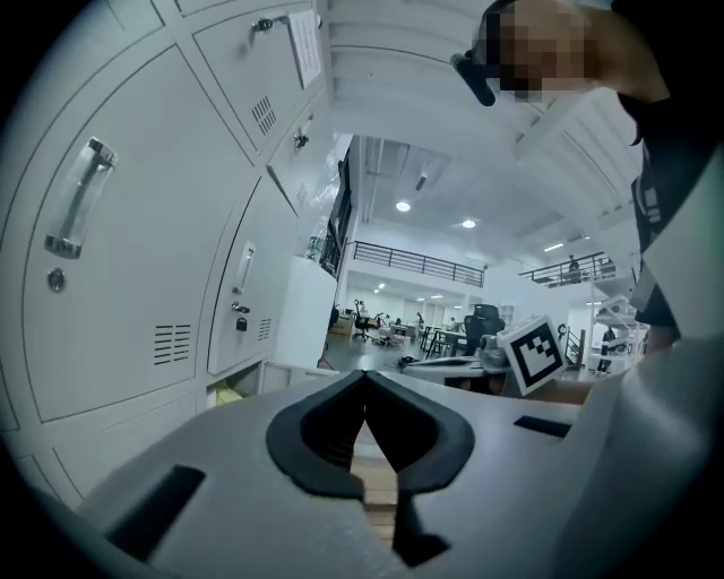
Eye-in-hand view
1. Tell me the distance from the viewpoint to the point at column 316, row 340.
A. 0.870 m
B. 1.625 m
A. 0.870 m
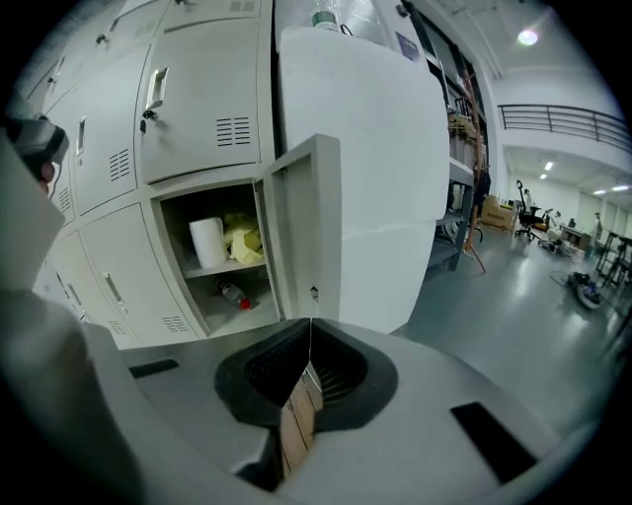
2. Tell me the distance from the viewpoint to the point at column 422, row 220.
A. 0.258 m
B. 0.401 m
B. 0.401 m
